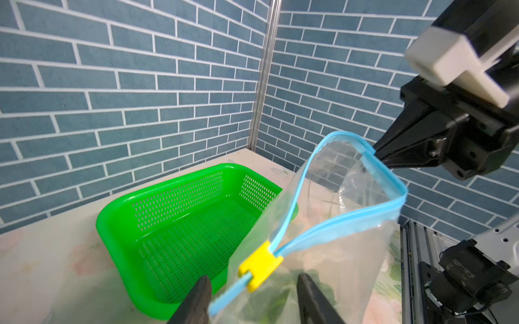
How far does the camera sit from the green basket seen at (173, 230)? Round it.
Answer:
Approx. 43 centimetres.
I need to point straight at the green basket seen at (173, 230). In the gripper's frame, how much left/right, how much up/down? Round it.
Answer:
19 centimetres to the left, 22 centimetres down.
